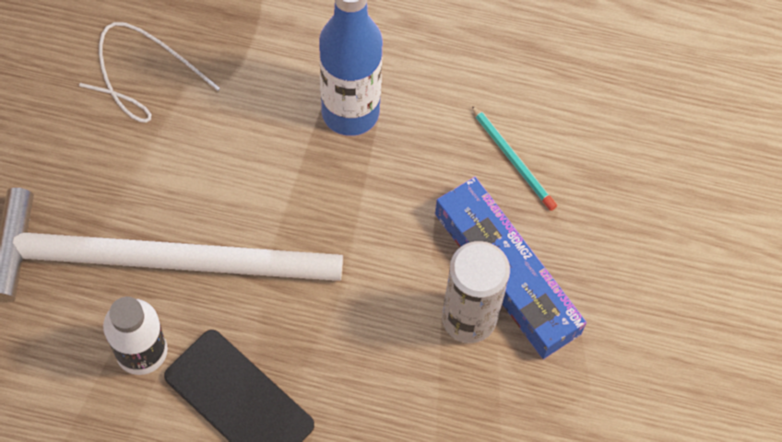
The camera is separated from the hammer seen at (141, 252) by 1.4 meters.
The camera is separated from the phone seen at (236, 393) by 1.4 meters.
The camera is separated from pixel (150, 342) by 1.3 meters.
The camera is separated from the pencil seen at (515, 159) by 1.5 meters.
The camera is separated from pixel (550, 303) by 1.4 meters.
